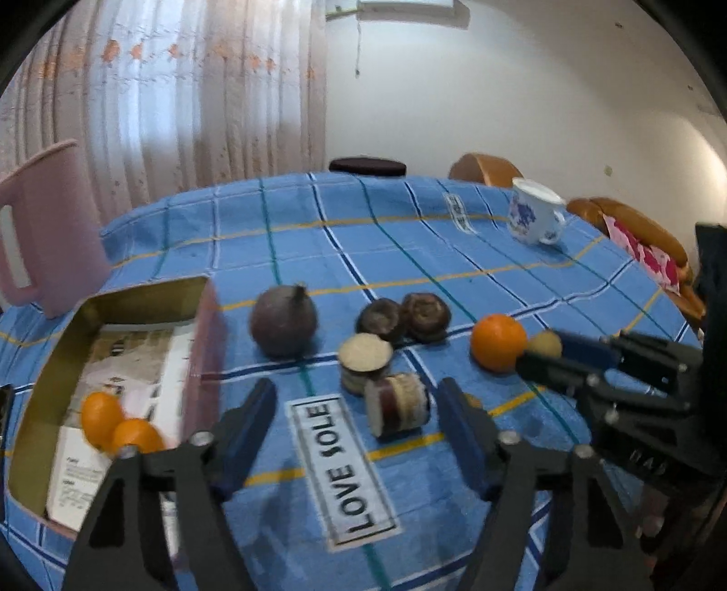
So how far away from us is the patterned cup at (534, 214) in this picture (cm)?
roughly 37.2 cm

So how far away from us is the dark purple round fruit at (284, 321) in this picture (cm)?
roughly 17.5 cm

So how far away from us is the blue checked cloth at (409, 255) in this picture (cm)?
roughly 32.9 cm

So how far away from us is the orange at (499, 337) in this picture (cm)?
roughly 17.9 cm

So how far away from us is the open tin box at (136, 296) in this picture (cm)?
roughly 18.4 cm

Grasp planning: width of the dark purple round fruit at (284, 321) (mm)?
roughly 47 mm

